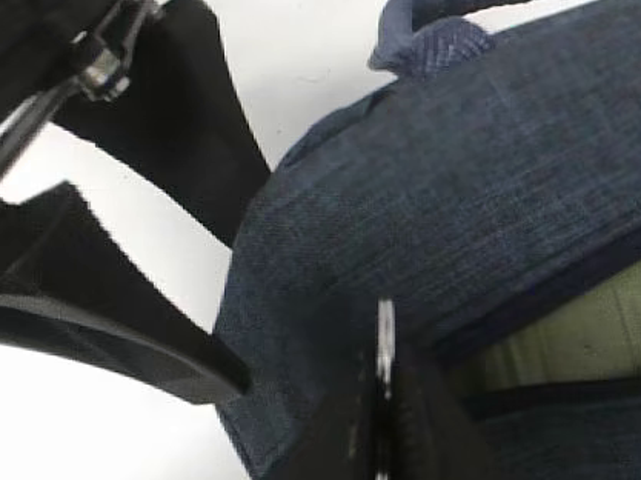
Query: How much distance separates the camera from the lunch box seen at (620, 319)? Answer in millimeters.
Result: 148
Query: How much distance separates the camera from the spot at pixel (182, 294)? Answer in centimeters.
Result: 34.3
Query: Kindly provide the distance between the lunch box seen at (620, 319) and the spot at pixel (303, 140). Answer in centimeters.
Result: 7.8
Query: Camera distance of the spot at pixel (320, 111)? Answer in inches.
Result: 15.1
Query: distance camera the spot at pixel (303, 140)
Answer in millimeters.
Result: 169
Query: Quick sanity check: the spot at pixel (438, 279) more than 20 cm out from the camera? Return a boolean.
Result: false
